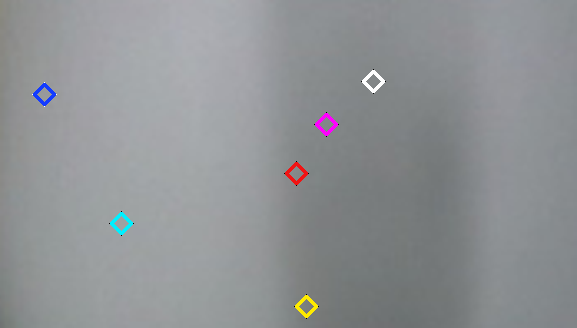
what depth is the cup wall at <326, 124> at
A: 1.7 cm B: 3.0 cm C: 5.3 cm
C
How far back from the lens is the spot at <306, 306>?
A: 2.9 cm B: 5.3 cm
B
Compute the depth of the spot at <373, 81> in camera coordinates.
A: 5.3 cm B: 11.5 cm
A
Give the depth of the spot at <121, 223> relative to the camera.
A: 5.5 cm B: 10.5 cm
A
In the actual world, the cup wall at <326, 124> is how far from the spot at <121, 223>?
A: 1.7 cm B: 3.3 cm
A
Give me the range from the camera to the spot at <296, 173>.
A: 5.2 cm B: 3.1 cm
A
